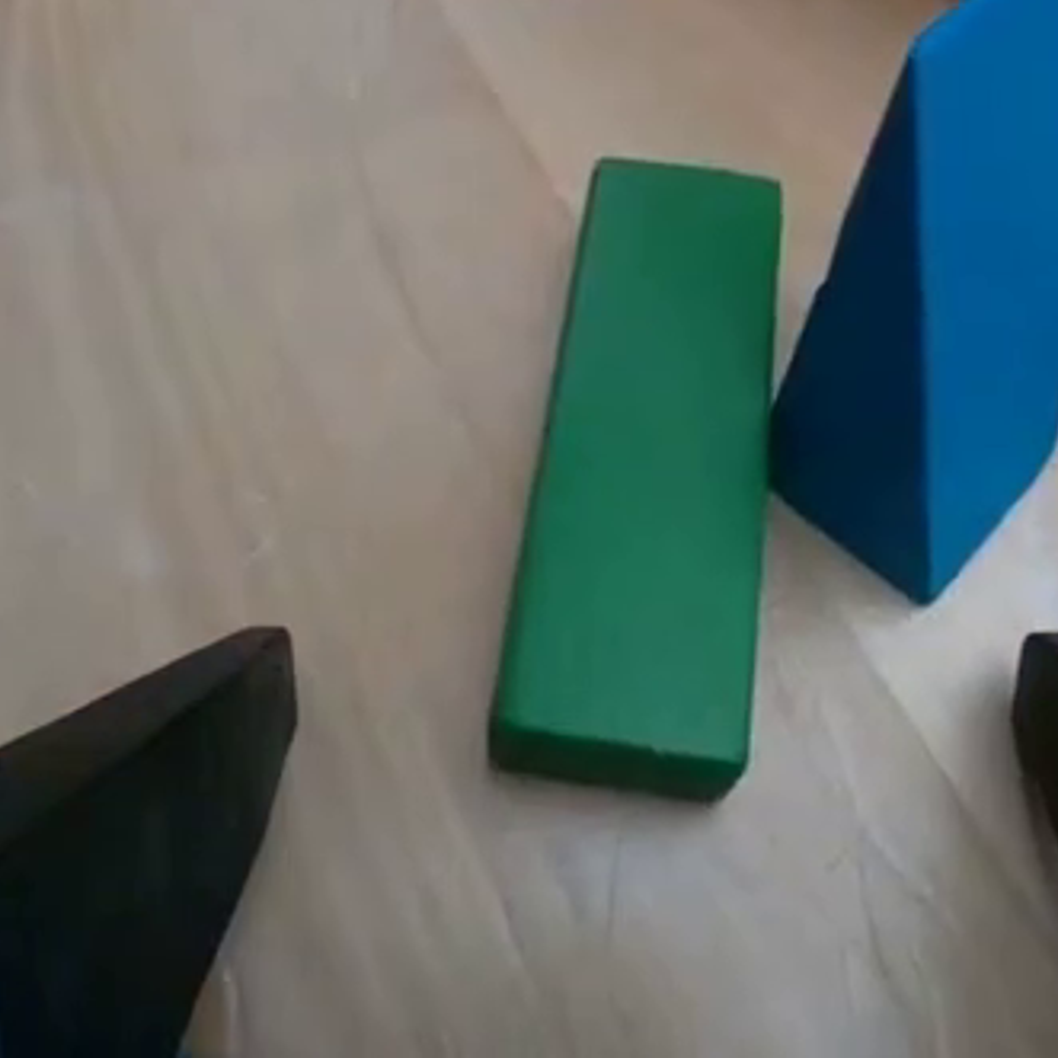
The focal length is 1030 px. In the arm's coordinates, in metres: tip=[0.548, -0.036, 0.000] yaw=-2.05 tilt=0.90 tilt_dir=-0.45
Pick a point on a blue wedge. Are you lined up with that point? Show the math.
Blue wedge: at (954, 292)
Spot straight below the gripper: (655, 661)
Error right in the picture ≈ 0.027 m
Error up in the picture ≈ 0.022 m
Picture right, in the arm's axes = (cos(yaw), sin(yaw)) = (cos(-2.05), sin(-2.05)) = (-0.461, -0.887)
Picture up, in the arm's axes = (-sin(yaw), cos(yaw)) = (0.887, -0.461)
Move = error right * picture right + error up * picture up = 0.027 * (-0.461, -0.887) + 0.022 * (0.887, -0.461) = (0.007, -0.034) m
Goal = tip + move = (0.548, -0.036) + (0.007, -0.034) = (0.555, -0.070) m
Distance to move = sqrt(0.007^2 + (-0.034)^2) = 0.035 m
Lined up (within 0.02 m)? 0.035 >= 0.02, so no
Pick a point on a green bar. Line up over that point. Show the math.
Green bar: at (647, 468)
Spot straight below the gripper: (655, 661)
Error right in the picture ≈ 0.000 m
Error up in the picture ≈ 0.016 m
Picture right, in the arm's axes = (cos(yaw), sin(yaw)) = (cos(-2.05), sin(-2.05)) = (-0.461, -0.887)
Picture up, in the arm's axes = (-sin(yaw), cos(yaw)) = (0.887, -0.461)
Move = error right * picture right + error up * picture up = 0.000 * (-0.461, -0.887) + 0.016 * (0.887, -0.461) = (0.014, -0.007) m
Goal = tip + move = (0.548, -0.036) + (0.014, -0.007) = (0.562, -0.043) m
Distance to move = sqrt(0.014^2 + (-0.007)^2) = 0.016 m
Lined up already (within 0.02 m)? 0.016 < 0.02, so yes
